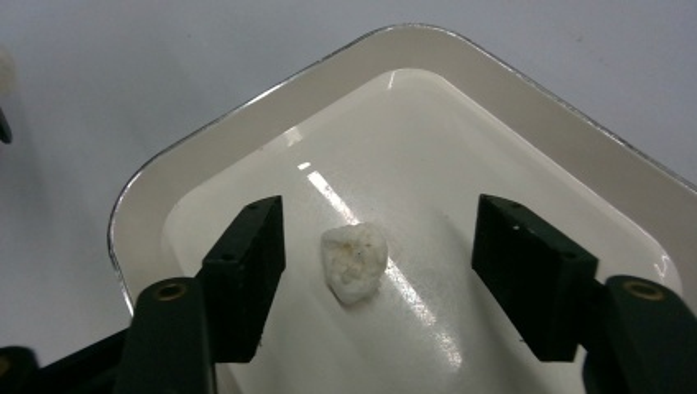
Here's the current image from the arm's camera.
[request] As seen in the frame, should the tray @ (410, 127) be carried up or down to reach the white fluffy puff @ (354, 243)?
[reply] down
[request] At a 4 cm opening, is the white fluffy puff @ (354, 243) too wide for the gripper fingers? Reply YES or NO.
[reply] NO
